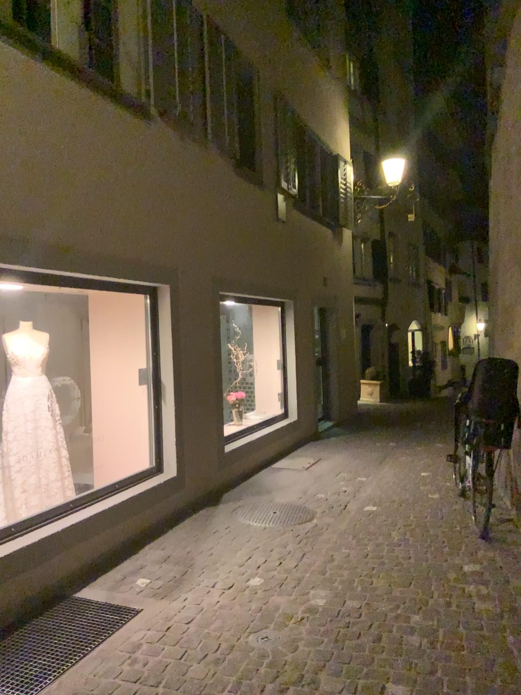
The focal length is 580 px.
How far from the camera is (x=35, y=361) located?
184 inches

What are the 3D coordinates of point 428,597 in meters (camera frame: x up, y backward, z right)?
(-1.47, -3.31, 0.97)

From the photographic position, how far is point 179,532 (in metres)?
4.60

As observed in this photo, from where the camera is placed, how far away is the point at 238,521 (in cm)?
486

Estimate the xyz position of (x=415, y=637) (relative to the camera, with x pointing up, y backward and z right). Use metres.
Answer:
(-1.50, -2.91, 0.78)

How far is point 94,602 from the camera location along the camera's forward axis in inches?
136

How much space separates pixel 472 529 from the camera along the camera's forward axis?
421cm

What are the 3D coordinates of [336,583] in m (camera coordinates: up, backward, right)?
(-1.51, -3.58, 0.48)

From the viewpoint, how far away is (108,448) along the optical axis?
15.3 ft

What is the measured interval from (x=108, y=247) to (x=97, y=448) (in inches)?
62.0

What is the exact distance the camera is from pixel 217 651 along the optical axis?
2910 mm

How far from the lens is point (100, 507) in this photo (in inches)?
165

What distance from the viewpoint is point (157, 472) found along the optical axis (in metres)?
4.97

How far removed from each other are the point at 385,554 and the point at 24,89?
3.81 m

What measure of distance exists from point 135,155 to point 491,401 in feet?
11.0

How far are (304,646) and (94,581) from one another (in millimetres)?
1556

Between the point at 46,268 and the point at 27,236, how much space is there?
0.25 meters

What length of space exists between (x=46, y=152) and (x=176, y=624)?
296 centimetres
